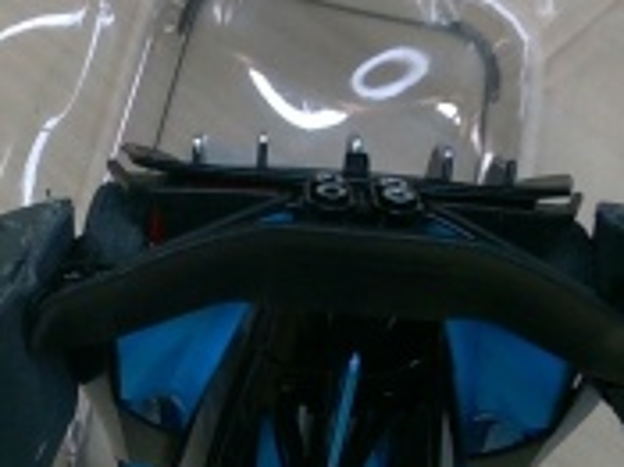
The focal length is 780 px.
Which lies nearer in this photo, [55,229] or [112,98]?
[55,229]

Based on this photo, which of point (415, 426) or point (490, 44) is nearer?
point (415, 426)

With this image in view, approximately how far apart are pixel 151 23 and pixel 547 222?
0.589 feet

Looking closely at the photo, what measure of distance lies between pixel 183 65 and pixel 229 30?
1.9 cm

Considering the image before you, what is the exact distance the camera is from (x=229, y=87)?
242mm

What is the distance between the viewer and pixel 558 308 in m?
0.078

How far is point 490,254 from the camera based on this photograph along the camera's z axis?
0.078m

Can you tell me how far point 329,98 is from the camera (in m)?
0.244

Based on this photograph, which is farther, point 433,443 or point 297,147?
point 297,147

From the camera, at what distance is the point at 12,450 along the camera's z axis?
76 mm

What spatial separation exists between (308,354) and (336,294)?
1.6 centimetres

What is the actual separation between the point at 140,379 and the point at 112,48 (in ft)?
0.571

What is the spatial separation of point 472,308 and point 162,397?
1.50 inches

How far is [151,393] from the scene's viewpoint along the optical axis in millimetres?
91

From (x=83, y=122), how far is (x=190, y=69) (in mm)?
37

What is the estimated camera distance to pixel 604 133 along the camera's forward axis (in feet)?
0.828

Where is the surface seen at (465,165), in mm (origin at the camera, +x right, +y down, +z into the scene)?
(47, -21, 245)

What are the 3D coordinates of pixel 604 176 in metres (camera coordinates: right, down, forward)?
(0.092, -0.018, 0.250)

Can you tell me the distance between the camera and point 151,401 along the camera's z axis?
0.092 meters

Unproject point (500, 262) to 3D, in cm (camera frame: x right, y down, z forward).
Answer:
(1.8, 0.3, 7.7)

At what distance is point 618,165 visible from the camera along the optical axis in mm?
251
